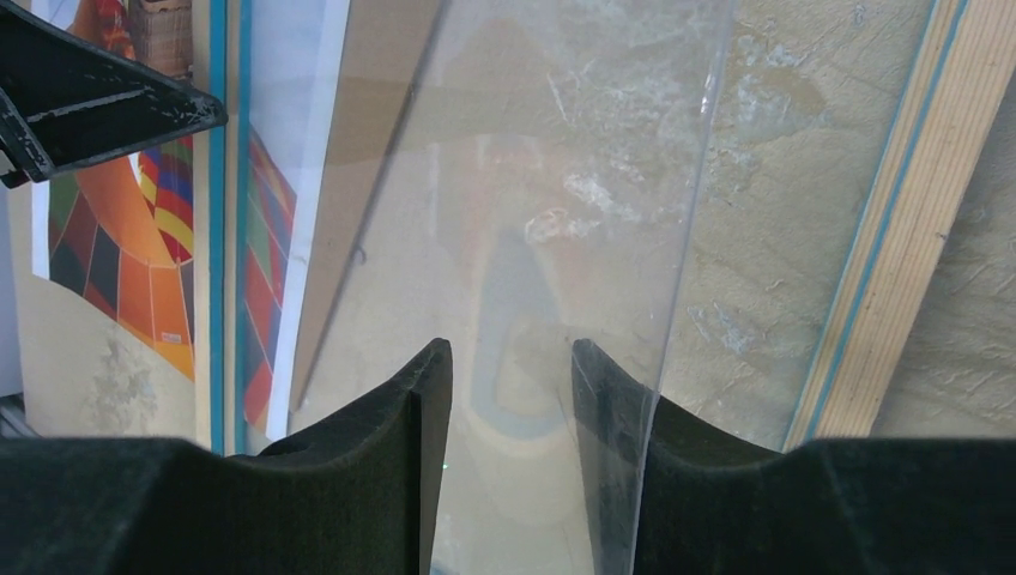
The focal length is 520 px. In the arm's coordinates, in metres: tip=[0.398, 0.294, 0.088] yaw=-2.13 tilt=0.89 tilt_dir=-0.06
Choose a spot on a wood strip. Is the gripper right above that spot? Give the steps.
Wood strip: pixel (939, 131)
Going straight down, the gripper lands at: (601, 312)
Offset right in the image ≈ 0.104 m
Offset up in the image ≈ 0.062 m
Image right, in the arm's axes = (cos(yaw), sin(yaw)) = (cos(-2.13), sin(-2.13)) = (-0.531, -0.848)
Image up, in the arm's axes = (-sin(yaw), cos(yaw)) = (0.848, -0.531)
Move = offset right × image right + offset up × image up = 0.104 × (-0.531, -0.848) + 0.062 × (0.848, -0.531) = (-0.003, -0.121) m
New position = tip + move = (0.398, 0.294) + (-0.003, -0.121) = (0.395, 0.173) m
Length of the move = √((-0.003)² + (-0.121)²) = 0.121 m
Lined up (within 0.02 m)? 0.121 ≥ 0.02, so no
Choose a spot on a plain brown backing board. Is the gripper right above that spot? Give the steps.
Plain brown backing board: pixel (393, 24)
Going straight down, the gripper lands at: (601, 312)
Offset right in the image ≈ -0.097 m
Offset up in the image ≈ 0.123 m
Image right, in the arm's axes = (cos(yaw), sin(yaw)) = (cos(-2.13), sin(-2.13)) = (-0.531, -0.848)
Image up, in the arm's axes = (-sin(yaw), cos(yaw)) = (0.848, -0.531)
Move = offset right × image right + offset up × image up = -0.097 × (-0.531, -0.848) + 0.123 × (0.848, -0.531) = (0.156, 0.017) m
New position = tip + move = (0.398, 0.294) + (0.156, 0.017) = (0.554, 0.311) m
Length of the move = √(0.156² + 0.017²) = 0.157 m
Lined up (within 0.02 m)? 0.157 ≥ 0.02, so no
